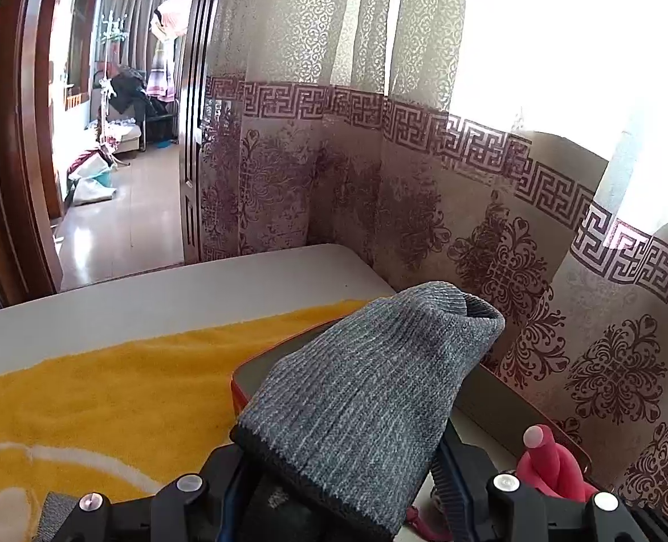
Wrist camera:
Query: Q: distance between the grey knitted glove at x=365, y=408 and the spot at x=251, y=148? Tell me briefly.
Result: About 44.5 centimetres.
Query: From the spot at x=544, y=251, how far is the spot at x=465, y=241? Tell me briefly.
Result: ~9.4 centimetres
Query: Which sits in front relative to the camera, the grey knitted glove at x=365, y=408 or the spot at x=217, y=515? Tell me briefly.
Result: Pretty sure it's the spot at x=217, y=515.
